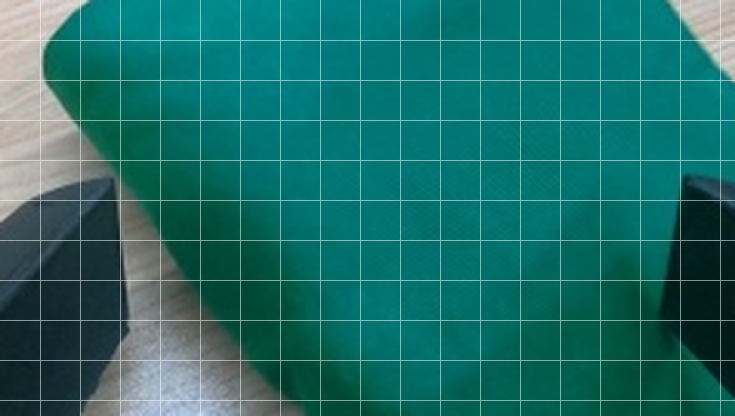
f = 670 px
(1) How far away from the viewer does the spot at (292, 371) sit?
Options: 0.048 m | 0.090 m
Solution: 0.090 m
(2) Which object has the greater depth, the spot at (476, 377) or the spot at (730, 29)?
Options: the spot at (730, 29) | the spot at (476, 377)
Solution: the spot at (730, 29)
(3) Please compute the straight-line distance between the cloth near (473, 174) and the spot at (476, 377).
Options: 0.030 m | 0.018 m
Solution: 0.030 m
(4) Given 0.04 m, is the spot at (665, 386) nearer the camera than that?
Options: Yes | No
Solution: No
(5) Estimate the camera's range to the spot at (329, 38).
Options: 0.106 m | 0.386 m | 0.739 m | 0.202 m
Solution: 0.106 m
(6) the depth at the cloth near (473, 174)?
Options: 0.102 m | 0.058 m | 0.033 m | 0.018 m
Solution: 0.102 m
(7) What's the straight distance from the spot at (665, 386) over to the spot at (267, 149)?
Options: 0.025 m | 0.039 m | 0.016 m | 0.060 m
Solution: 0.060 m
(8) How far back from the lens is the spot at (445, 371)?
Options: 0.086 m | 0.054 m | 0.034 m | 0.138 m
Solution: 0.086 m
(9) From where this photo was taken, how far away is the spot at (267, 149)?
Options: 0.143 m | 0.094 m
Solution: 0.094 m
